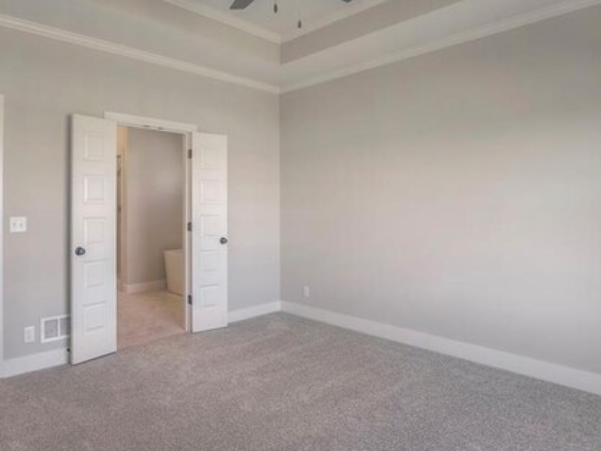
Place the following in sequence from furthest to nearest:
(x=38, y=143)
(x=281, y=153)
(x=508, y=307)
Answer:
(x=281, y=153)
(x=508, y=307)
(x=38, y=143)

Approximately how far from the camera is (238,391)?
10.1 ft

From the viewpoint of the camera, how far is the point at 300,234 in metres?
5.16

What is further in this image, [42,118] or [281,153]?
[281,153]

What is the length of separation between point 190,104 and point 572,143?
339 cm

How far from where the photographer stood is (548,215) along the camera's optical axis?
3.51m

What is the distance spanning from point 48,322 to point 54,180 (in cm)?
120

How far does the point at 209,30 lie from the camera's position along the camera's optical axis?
12.1ft

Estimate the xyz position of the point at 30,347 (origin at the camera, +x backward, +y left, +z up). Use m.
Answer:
(-3.21, 2.23, -1.01)

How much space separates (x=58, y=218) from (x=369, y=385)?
288 centimetres

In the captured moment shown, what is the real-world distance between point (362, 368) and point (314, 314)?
4.76 feet

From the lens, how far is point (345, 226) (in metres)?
4.73

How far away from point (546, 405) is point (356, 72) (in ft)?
11.0

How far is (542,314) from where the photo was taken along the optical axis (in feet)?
11.7

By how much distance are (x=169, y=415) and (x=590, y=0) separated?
4.13m

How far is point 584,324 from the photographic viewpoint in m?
3.42

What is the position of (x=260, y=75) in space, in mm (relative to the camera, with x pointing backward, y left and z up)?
(-4738, 484, 1752)

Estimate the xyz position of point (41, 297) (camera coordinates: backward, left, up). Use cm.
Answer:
(-326, 218, -61)

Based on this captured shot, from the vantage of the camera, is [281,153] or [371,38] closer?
[371,38]

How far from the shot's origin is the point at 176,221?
6.95 m

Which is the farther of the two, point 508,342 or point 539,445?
point 508,342

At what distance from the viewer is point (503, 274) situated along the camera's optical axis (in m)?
3.74

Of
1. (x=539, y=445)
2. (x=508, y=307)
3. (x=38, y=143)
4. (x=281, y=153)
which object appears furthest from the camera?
(x=281, y=153)
